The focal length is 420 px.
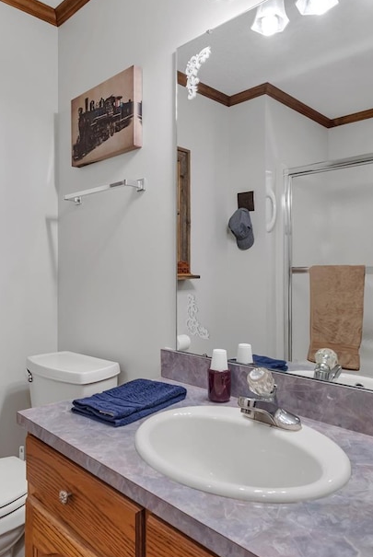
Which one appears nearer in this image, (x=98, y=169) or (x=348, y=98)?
(x=348, y=98)

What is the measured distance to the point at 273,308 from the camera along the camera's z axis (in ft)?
4.07

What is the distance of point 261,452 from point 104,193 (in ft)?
4.21

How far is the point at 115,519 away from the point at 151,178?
119cm

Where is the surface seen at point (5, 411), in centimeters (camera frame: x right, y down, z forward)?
(-86, 64, 196)

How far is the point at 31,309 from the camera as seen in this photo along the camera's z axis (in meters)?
2.06

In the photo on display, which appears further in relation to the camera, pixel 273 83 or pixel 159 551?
pixel 273 83

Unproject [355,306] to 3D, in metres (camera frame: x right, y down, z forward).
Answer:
(0.42, 0.07, 1.07)

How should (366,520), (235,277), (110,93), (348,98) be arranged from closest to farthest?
(366,520), (348,98), (235,277), (110,93)

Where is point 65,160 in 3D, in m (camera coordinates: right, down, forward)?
(-0.61, -0.59, 2.11)

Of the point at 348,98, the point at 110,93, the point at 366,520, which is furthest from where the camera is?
the point at 110,93

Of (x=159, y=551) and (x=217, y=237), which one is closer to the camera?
(x=159, y=551)

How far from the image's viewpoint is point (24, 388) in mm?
2030

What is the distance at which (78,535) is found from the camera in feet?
3.00

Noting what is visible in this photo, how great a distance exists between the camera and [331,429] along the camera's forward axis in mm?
1019

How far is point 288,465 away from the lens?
921 mm

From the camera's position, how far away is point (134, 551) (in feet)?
2.48

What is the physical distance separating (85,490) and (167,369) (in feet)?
2.16

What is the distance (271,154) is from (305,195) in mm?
177

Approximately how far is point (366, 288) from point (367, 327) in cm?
10

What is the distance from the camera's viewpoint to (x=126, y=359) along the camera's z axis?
1725 millimetres

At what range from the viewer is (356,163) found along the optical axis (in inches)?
41.7

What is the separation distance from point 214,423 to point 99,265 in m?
1.04
